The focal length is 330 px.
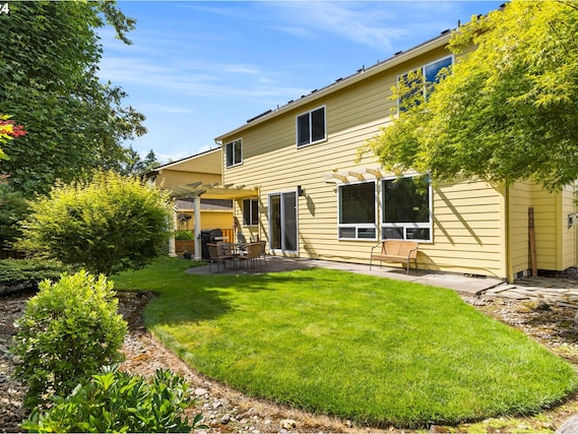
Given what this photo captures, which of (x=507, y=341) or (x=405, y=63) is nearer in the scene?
(x=507, y=341)

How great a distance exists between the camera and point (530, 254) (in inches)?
336

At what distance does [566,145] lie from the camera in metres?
3.95

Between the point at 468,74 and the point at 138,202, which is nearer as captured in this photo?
the point at 468,74

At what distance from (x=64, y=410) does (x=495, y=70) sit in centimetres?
516

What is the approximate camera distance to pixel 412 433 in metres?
2.53

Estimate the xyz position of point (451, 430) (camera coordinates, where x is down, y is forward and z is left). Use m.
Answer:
(1.65, 2.55, -1.25)

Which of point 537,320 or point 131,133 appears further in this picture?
point 131,133

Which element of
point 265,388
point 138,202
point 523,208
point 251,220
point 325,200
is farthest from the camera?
point 251,220

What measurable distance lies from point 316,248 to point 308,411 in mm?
9245

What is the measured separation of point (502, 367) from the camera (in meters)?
3.40

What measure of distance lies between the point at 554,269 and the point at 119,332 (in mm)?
9881

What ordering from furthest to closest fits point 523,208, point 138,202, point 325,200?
1. point 325,200
2. point 523,208
3. point 138,202

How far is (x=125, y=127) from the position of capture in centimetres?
1682

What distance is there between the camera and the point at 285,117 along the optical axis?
13.2 meters

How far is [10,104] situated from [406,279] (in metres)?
10.8

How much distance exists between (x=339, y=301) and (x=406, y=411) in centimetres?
327

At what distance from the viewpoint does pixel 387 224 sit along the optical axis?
9.63 m

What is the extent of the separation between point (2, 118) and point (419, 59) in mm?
9039

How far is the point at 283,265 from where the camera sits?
10.6 m

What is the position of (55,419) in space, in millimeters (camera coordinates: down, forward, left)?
(937, 1521, 1083)

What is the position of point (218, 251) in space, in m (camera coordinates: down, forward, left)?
(1.02, 9.70, 2.07)

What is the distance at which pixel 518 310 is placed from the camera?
5541 millimetres
